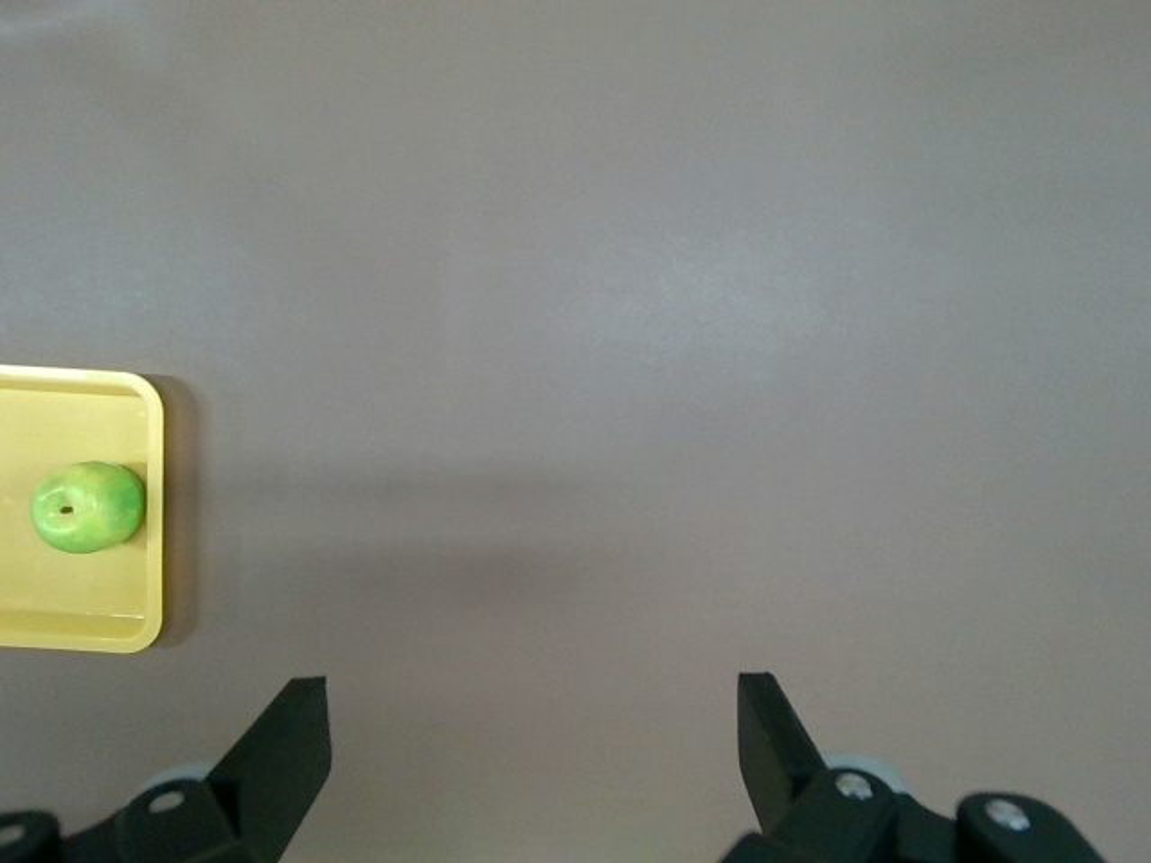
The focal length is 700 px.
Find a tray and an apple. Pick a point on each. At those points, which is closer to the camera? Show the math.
Tray: at (65, 601), depth ≈ 67.4 cm
Apple: at (85, 504), depth ≈ 60.0 cm
Depths: 60.0 < 67.4
Closer to the camera: apple
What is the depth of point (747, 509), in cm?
64.9
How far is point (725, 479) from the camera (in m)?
0.65
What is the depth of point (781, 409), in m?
0.64
